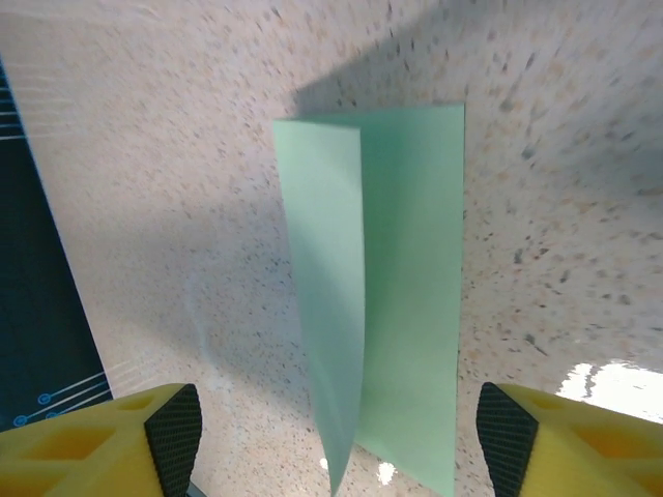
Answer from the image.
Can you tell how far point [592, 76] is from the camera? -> 116mm
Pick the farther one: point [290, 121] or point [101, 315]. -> point [101, 315]
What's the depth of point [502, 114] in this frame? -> 135mm
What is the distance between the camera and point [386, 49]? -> 158mm
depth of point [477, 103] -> 140mm
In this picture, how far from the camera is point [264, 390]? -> 309mm
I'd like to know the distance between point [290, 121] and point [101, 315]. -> 542mm
